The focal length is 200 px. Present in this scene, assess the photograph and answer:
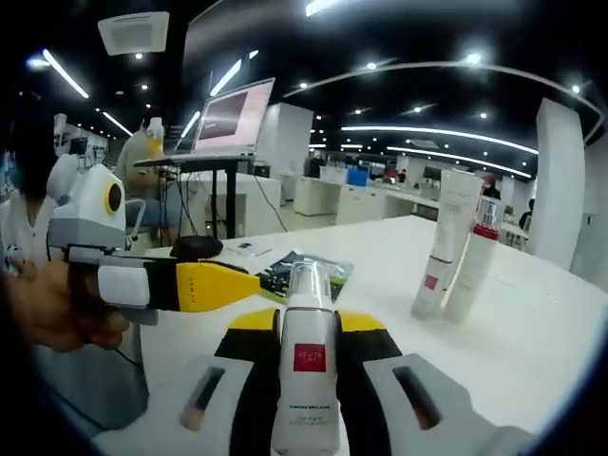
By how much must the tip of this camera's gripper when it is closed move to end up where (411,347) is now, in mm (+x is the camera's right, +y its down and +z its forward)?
(105, 82, 44)

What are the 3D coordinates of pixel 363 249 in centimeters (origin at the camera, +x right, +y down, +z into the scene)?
(13.2, 5.9, 46.2)

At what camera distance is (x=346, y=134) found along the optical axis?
5.122 meters

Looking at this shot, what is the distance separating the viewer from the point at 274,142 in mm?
4555

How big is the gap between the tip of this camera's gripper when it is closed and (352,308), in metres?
0.137

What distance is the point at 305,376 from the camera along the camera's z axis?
0.229ft

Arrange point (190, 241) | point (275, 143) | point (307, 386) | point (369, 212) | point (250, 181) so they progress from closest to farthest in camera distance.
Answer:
point (307, 386) < point (190, 241) < point (250, 181) < point (369, 212) < point (275, 143)

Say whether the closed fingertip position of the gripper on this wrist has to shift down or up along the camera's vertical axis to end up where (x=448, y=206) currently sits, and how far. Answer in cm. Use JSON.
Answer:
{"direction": "up", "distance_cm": 7.8}

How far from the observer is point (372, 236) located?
0.569 m

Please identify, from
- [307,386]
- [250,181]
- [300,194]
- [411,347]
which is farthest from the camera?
[300,194]

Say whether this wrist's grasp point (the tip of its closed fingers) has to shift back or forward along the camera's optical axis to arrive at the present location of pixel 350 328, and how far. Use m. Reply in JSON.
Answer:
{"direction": "back", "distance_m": 0.044}

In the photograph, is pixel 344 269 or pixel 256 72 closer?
pixel 344 269

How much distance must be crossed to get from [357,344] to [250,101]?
2.119 ft

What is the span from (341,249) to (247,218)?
1702 mm

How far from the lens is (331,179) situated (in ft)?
11.055

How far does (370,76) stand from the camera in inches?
106.31

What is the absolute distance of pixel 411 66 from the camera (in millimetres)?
1825

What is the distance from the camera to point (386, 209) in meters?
2.546

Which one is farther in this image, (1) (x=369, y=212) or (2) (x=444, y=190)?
(1) (x=369, y=212)

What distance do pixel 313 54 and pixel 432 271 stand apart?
3.437 m

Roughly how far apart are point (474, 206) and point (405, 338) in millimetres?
182

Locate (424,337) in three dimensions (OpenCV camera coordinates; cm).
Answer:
(14.1, 13.7, 18.5)

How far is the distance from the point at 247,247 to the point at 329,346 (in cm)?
32.8

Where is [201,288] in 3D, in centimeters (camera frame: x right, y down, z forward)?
(-6.0, 3.6, 9.9)

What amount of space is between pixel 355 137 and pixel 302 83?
2.316 meters

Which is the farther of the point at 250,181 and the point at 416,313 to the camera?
the point at 250,181

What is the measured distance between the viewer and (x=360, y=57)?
2171mm
